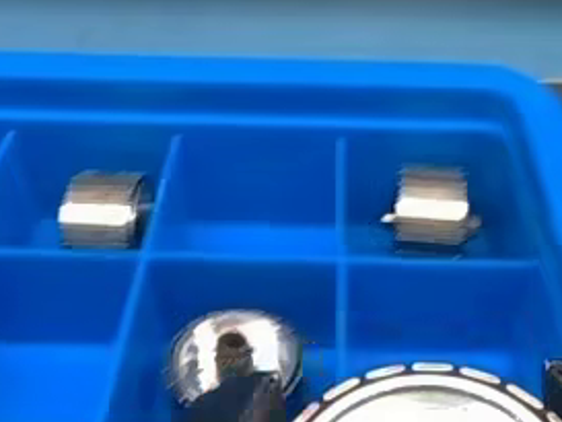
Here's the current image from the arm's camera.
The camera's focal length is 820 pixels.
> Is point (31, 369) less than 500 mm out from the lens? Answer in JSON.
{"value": true}
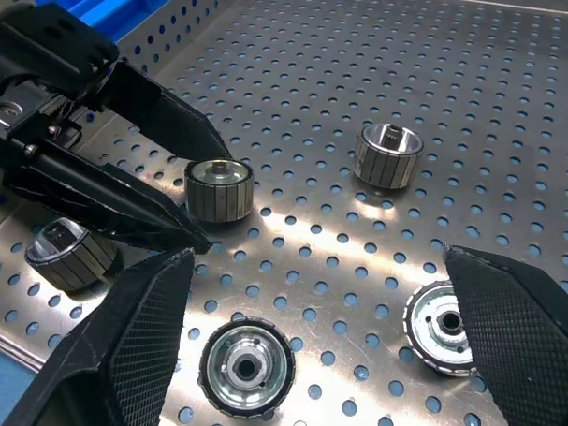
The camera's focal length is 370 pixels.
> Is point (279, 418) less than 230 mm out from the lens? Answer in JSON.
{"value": true}
